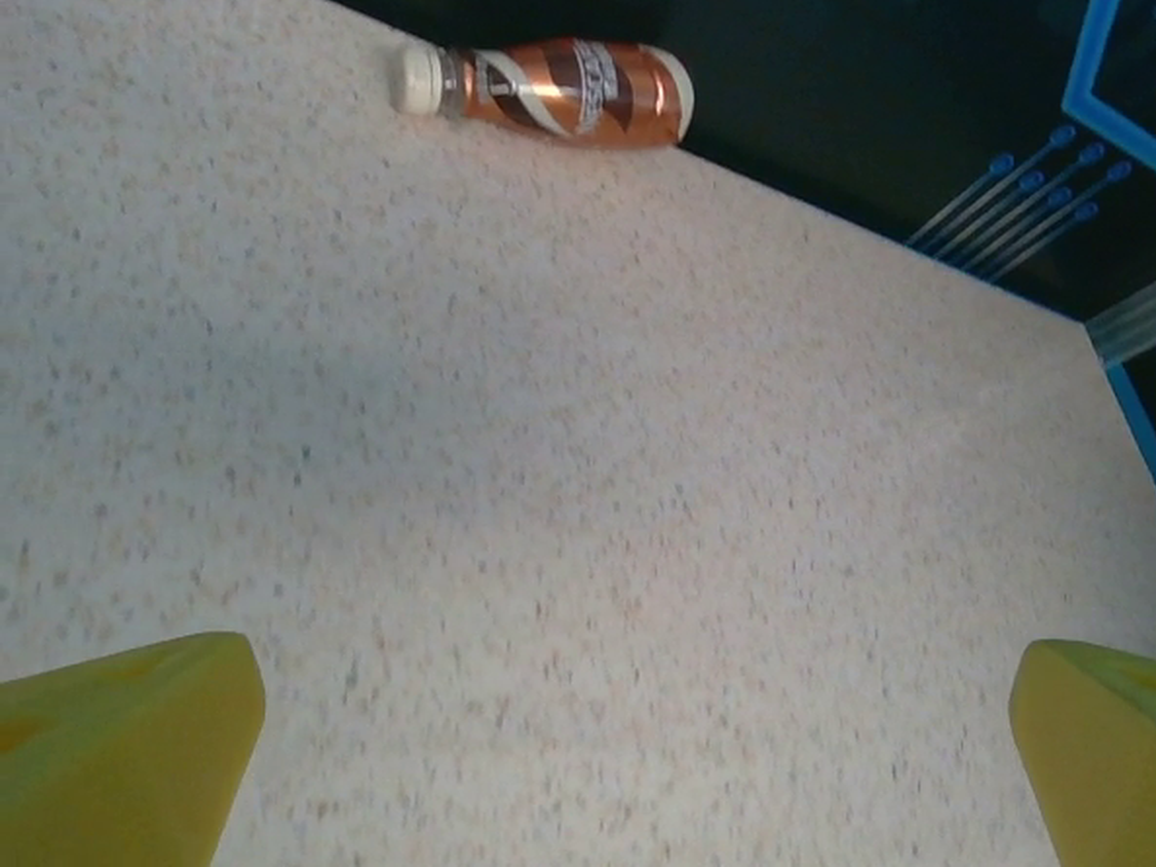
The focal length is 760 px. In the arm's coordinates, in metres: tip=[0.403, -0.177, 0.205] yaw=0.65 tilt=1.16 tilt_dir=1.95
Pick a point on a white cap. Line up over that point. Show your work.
White cap: pixel (418, 67)
Spot straight below the gripper: (301, 819)
Offset right in the picture ≈ -0.033 m, after correcting for the viewing angle (in raw pixels, the point is right of the landing spot)
Offset up in the picture ≈ 0.320 m
Picture right, in the arm's axes = (cos(yaw), sin(yaw)) = (cos(0.65), sin(0.65)) = (0.796, 0.605)
Picture up, in the arm's axes = (-sin(yaw), cos(yaw)) = (-0.605, 0.796)
Move = offset right × picture right + offset up × picture up = -0.033 × (0.796, 0.605) + 0.320 × (-0.605, 0.796) = (-0.220, 0.235) m
Goal = tip + move = (0.403, -0.177) + (-0.220, 0.235) = (0.183, 0.058) m
Length of the move = √((-0.220)² + 0.235²) = 0.322 m
Lined up already (within 0.02 m)? 0.322 ≥ 0.02, so no
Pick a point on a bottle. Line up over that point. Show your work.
Bottle: pixel (620, 96)
Spot straight below the gripper: (301, 819)
Offset right in the picture ≈ 0.069 m
Offset up in the picture ≈ 0.346 m
Picture right, in the arm's axes = (cos(yaw), sin(yaw)) = (cos(0.65), sin(0.65)) = (0.796, 0.605)
Picture up, in the arm's axes = (-sin(yaw), cos(yaw)) = (-0.605, 0.796)
Move = offset right × picture right + offset up × picture up = 0.069 × (0.796, 0.605) + 0.346 × (-0.605, 0.796) = (-0.154, 0.317) m
Goal = tip + move = (0.403, -0.177) + (-0.154, 0.317) = (0.249, 0.140) m
Length of the move = √((-0.154)² + 0.317²) = 0.352 m
Lined up already (within 0.02 m)? 0.352 ≥ 0.02, so no
